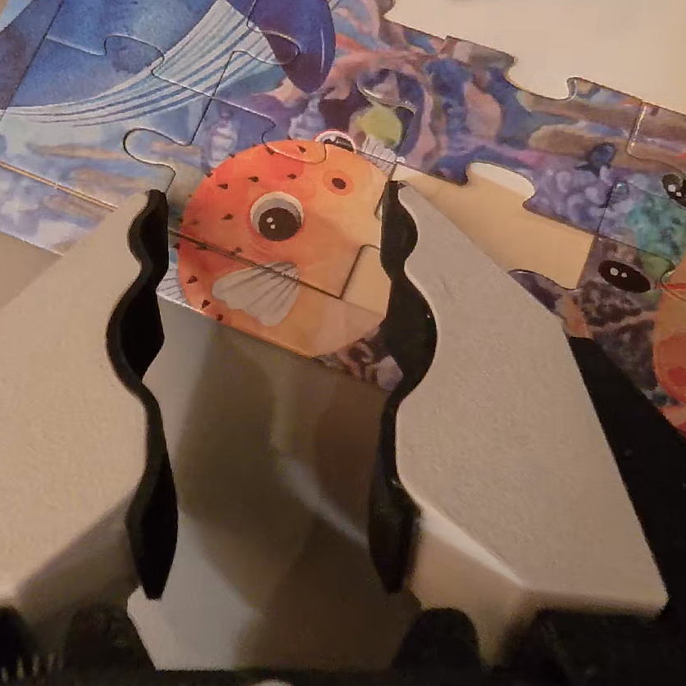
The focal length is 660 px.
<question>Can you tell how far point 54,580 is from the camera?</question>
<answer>Point 54,580 sits about 6.5 centimeters away.</answer>
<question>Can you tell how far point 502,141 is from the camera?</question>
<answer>Point 502,141 sits about 15.3 centimeters away.</answer>
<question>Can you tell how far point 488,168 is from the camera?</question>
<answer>Point 488,168 sits about 15.3 centimeters away.</answer>
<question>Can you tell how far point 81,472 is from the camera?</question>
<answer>Point 81,472 sits about 7.4 centimeters away.</answer>
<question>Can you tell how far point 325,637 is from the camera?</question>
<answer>Point 325,637 sits about 14.2 centimeters away.</answer>
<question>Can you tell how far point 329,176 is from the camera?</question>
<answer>Point 329,176 sits about 15.2 centimeters away.</answer>
